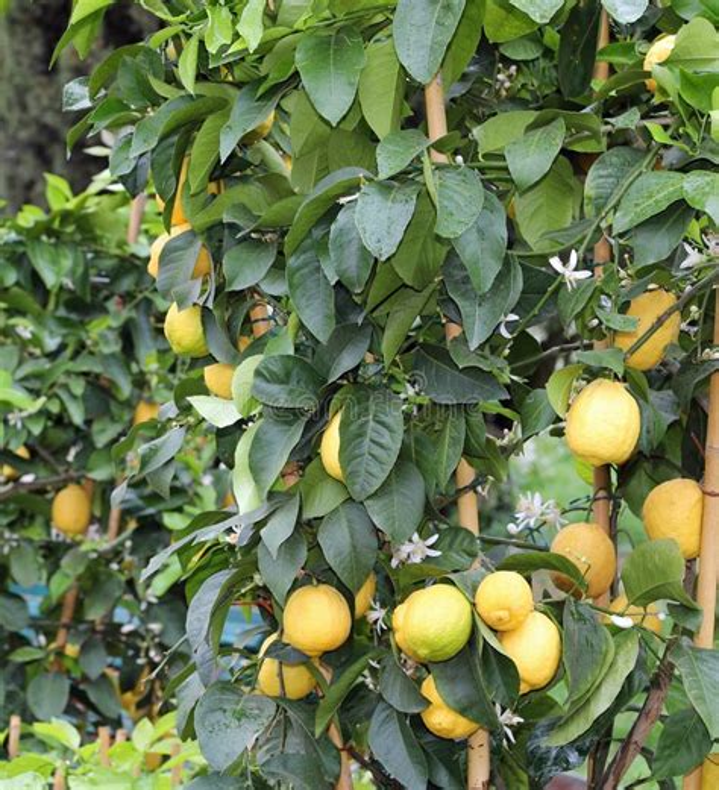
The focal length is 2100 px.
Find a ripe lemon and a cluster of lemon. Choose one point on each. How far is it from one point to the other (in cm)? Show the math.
Ripe lemon: pixel (602, 423), depth ≈ 177.3 cm
Cluster of lemon: pixel (310, 636), depth ≈ 184.4 cm
Difference in the image plane ≈ 31.2 cm
Depth difference = 184.4 − 177.3 = 7.1 cm
Straight-line distance = √(difference in the image plane² + depth difference²) = √(31.2² + 7.1²) = 32.0 cm
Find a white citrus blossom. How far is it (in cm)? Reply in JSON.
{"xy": [414, 551], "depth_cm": 185.0}
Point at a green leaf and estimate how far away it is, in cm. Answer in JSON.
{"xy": [599, 692], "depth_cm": 179.4}
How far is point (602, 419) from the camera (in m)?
1.775
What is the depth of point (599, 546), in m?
1.967
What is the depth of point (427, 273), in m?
1.795
